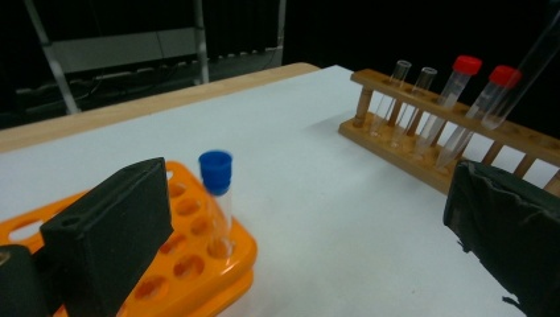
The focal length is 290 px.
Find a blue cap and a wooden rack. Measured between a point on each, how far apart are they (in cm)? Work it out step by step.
Blue cap: pixel (214, 160), depth: about 14.2 cm
Wooden rack: pixel (534, 143), depth: about 24.1 cm
Gap in the image plane: about 24.9 cm
Depth gap = 24.1 - 14.2 = 9.9 cm
Distance = sqrt(gap in the image plane^2 + depth gap^2) = sqrt(24.9^2 + 9.9^2) = 26.8 cm
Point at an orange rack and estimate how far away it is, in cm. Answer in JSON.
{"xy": [193, 283], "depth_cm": 16.2}
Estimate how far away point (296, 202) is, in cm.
28.6
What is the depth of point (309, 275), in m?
0.225
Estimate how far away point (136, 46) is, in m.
1.556
